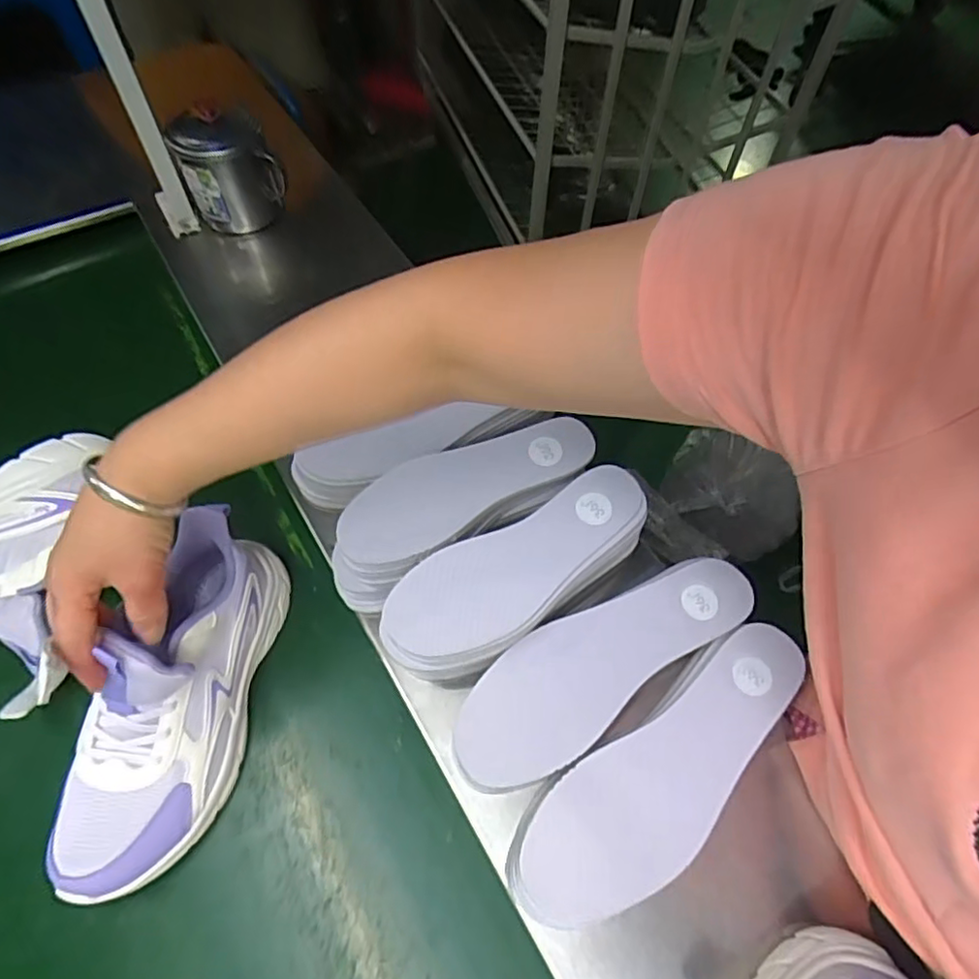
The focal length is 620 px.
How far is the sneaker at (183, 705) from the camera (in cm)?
42.1
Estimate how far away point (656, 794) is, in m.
0.40
